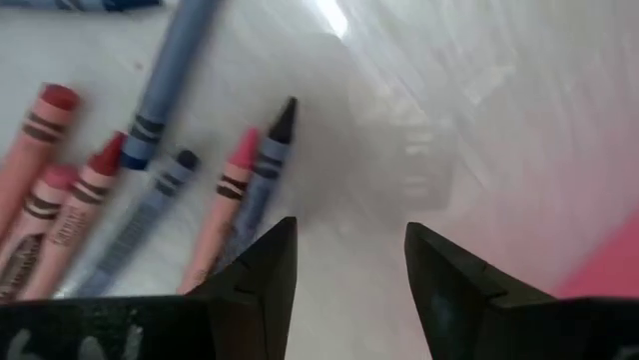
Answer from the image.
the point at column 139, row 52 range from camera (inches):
3.6
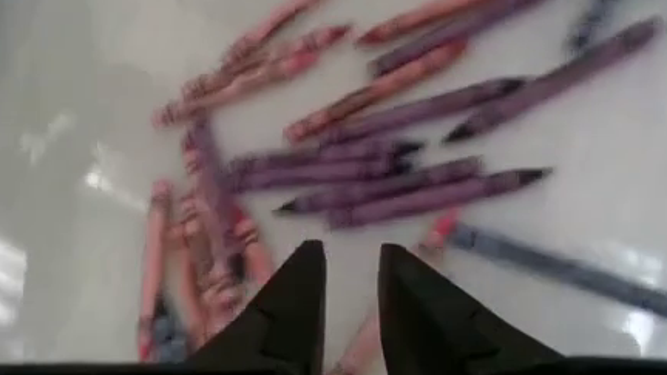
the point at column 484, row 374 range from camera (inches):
2.3
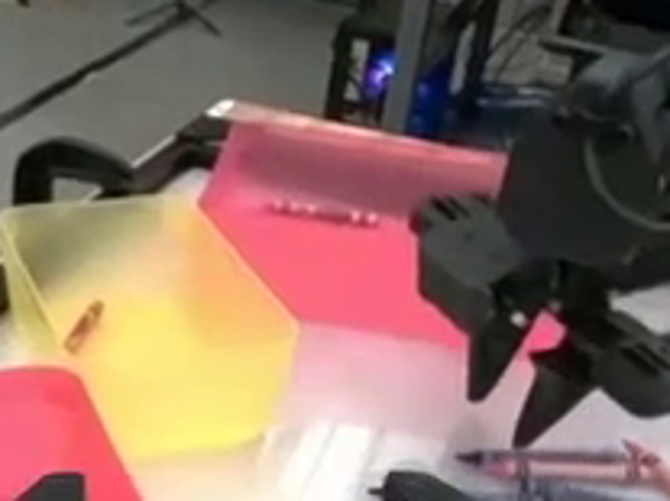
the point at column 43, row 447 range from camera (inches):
18.9
